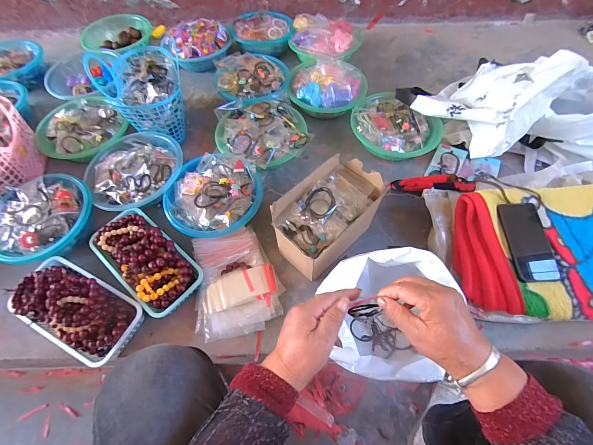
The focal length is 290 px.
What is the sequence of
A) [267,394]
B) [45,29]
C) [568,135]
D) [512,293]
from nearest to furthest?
[267,394] → [512,293] → [568,135] → [45,29]

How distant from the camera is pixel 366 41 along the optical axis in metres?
1.116

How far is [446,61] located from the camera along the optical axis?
3.444 feet

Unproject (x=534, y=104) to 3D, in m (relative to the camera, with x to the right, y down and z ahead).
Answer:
(0.561, -0.277, 0.693)

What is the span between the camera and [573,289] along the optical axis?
56.1cm

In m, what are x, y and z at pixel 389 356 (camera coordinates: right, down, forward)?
(0.182, 0.263, 0.577)

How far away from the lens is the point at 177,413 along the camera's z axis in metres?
0.318

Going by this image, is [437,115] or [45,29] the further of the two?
[45,29]

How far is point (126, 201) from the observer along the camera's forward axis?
68.1cm

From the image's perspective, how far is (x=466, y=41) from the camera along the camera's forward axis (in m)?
1.135

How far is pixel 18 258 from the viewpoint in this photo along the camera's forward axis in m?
0.622

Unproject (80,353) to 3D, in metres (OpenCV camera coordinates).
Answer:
(-0.402, 0.245, 0.549)

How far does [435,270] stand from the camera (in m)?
0.490

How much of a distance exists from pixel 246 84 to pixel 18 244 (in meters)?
0.664

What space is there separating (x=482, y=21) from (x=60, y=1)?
1.615m

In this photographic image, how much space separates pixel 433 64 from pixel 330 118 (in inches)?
18.63

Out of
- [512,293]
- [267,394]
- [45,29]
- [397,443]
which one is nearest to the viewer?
[267,394]

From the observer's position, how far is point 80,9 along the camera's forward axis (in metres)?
1.098

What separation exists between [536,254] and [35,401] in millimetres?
1204

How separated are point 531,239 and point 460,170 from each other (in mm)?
254

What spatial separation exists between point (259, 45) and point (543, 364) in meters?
1.100

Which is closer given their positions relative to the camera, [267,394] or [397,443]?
[267,394]

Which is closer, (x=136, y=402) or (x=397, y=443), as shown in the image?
(x=136, y=402)
